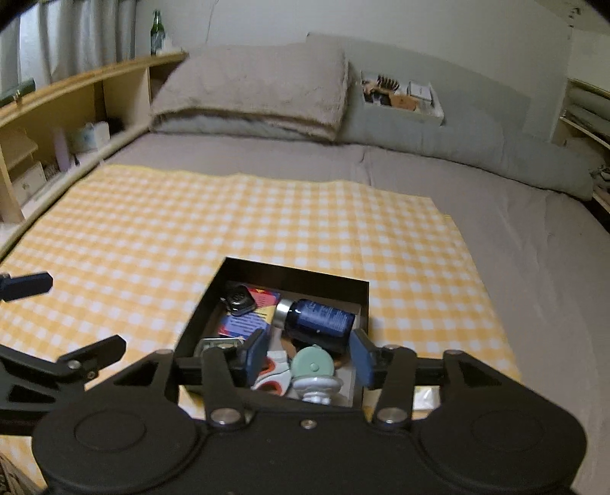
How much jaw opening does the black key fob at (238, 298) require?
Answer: 3.7 cm.
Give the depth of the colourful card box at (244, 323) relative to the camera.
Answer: 35.3 cm.
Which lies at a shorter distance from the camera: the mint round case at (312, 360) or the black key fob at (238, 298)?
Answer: The mint round case.
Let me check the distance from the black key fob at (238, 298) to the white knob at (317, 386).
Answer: 16.3 cm.
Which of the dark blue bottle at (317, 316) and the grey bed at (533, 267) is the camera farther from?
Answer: The grey bed.
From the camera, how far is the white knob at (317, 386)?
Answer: 26.6 cm.
